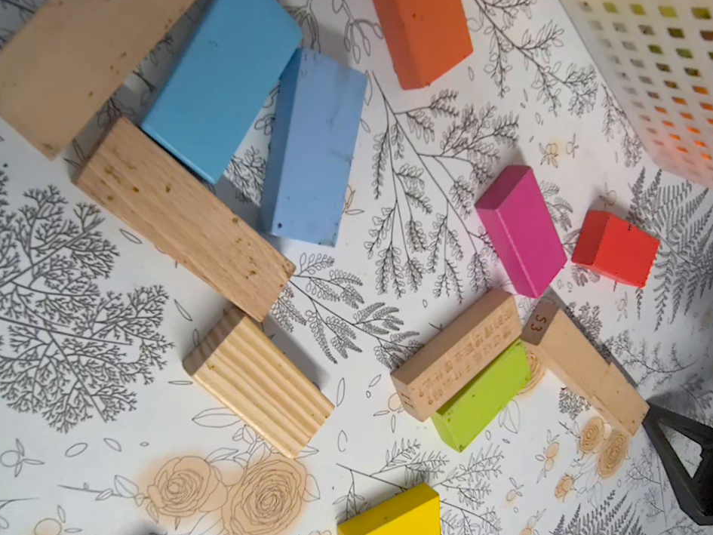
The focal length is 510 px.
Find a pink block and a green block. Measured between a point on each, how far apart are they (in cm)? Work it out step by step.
Pink block: at (514, 213), depth ≈ 24.3 cm
Green block: at (499, 382), depth ≈ 27.2 cm
Offset in the image plane ≈ 7.8 cm
Depth offset = 27.2 - 24.3 = 2.9 cm
Distance = √(offset in the image plane² + depth offset²) = √(7.8² + 2.9²) = 8.3 cm
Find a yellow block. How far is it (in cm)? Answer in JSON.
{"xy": [398, 527], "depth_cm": 26.3}
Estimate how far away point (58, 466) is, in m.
0.182
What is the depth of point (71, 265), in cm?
16.7
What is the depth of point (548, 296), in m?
0.298
